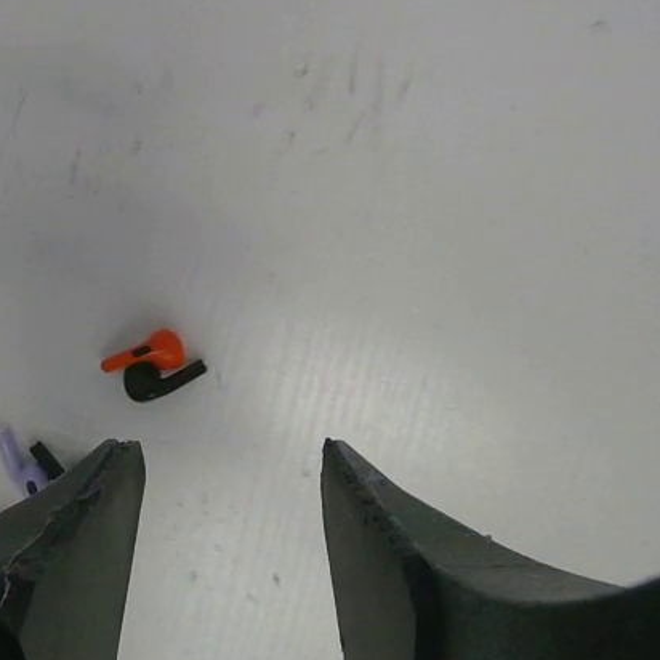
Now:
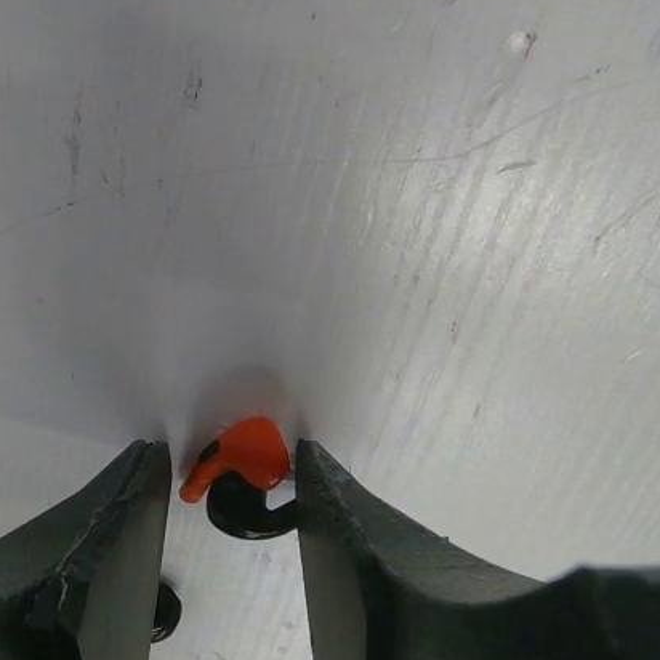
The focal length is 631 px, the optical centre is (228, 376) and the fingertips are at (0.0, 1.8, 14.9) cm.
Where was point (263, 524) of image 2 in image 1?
[160, 384]
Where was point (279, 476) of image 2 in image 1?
[177, 363]
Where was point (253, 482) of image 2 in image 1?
[158, 361]
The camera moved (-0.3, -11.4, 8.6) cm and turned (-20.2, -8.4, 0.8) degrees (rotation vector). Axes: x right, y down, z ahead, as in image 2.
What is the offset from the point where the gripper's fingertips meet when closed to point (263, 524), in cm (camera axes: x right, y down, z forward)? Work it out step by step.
Match in image 1: (160, 384)
Lens distortion: small
Corrected for the turn = (160, 384) rotated by (20.2, 8.4, -0.8) degrees = (251, 153)
Parallax in y = 153 - 524 = -371 px
Pixels from centre = 153 - 376 = -223 px
Depth = (focal length * move down - pixels from centre * move ahead) / parallax = (631 * (-11.4) - (-223) * 8.6) / (-371) = (-7193.4 - (-1917.8)) / (-371) = -5275.6 / (-371) = 14.2 cm
Right of the camera = (x - centre x) * depth / focal length = (263 - 228) * 14.2 / 631 = 0.8 cm
Down from the camera = (y - centre y) * depth / focal length = (524 - 376) * 14.2 / 631 = 3.3 cm
From the fingertips = (right, down, depth) - fingertips = (0.8, 3.3, 14.2) - (0.0, 1.8, 14.9) = (0.8, 1.5, -0.7) cm
Between the fingers? yes
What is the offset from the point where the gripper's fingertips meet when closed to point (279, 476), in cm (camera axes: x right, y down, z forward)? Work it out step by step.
Match in image 1: (177, 363)
Lens distortion: small
Corrected for the turn = (177, 363) rotated by (20.2, 8.4, -0.8) degrees = (269, 129)
Parallax in y = 129 - 476 = -347 px
Pixels from centre = 129 - 376 = -247 px
Depth = (focal length * move down - pixels from centre * move ahead) / parallax = (631 * (-11.4) - (-247) * 8.6) / (-347) = (-7193.4 - (-2124.2)) / (-347) = -5069.2 / (-347) = 14.6 cm
Right of the camera = (x - centre x) * depth / focal length = (279 - 228) * 14.6 / 631 = 1.2 cm
Down from the camera = (y - centre y) * depth / focal length = (476 - 376) * 14.6 / 631 = 2.3 cm
From the fingertips = (right, down, depth) - fingertips = (1.2, 2.3, 14.6) - (0.0, 1.8, 14.9) = (1.2, 0.5, -0.3) cm
Between the fingers? yes
